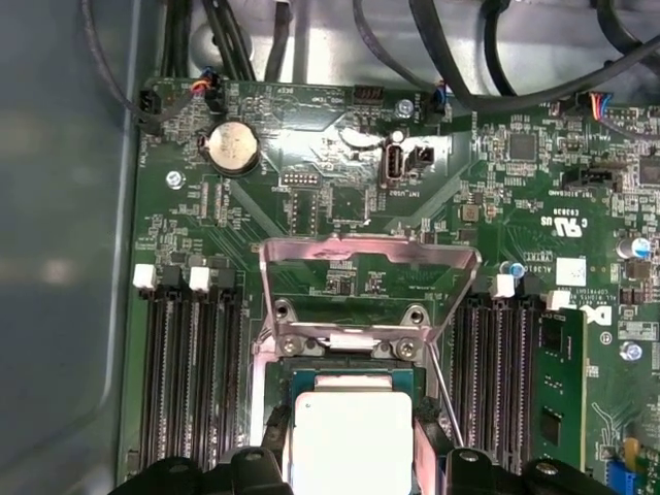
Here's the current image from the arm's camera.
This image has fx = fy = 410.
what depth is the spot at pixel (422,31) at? Close to 5.0 inches.
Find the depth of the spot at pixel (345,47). The camera is 7.5 inches from the spot at pixel (345,47).
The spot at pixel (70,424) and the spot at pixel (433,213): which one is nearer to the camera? Closer: the spot at pixel (70,424)
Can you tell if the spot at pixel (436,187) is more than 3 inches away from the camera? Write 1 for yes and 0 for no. 1
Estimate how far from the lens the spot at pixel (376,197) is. About 6.8 inches.
